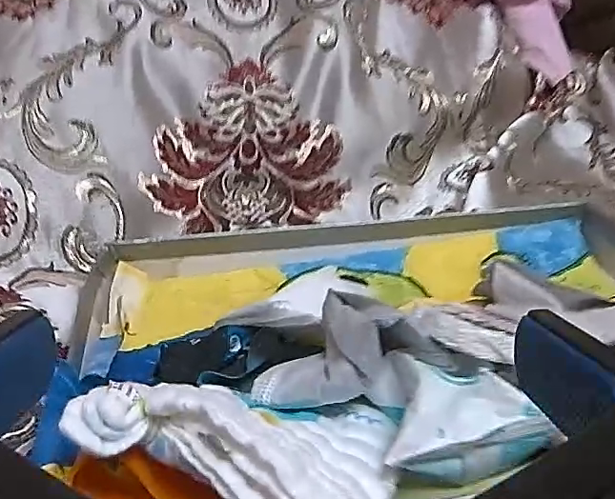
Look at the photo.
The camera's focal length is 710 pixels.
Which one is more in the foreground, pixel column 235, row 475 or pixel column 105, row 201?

pixel column 235, row 475

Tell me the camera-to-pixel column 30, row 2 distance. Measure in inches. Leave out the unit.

22.6

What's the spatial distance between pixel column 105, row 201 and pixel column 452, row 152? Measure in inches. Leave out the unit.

11.8

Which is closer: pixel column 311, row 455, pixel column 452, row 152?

pixel column 311, row 455

